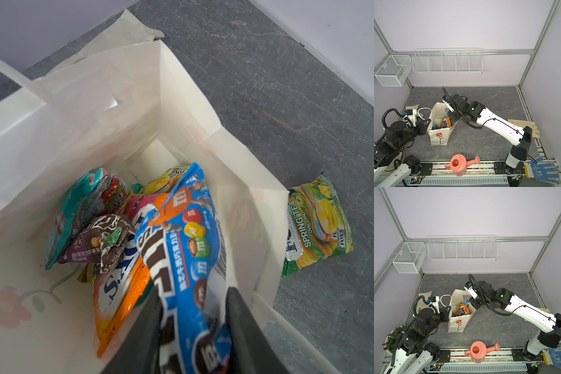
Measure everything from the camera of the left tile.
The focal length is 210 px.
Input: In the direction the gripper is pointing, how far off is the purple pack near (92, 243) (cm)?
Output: 9.1 centimeters.
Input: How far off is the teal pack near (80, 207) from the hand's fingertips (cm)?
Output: 18.9 centimeters.
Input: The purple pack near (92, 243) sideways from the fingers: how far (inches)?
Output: 3.7 inches to the left.
